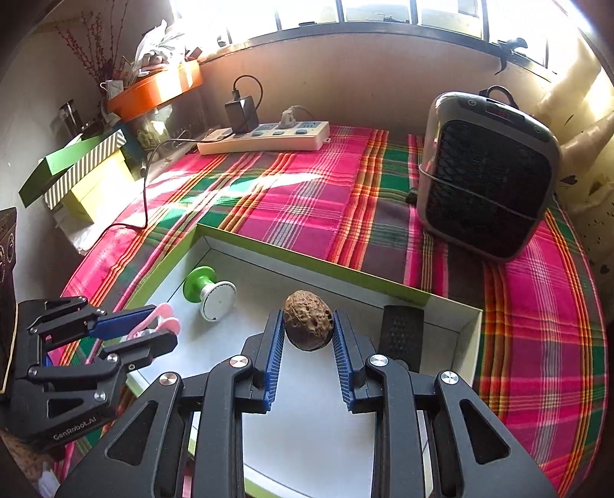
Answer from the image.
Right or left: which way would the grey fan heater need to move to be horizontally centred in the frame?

Left

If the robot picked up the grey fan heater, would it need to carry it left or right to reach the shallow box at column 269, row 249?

Left

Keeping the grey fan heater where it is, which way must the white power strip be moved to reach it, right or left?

Right

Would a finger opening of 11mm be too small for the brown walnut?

Yes

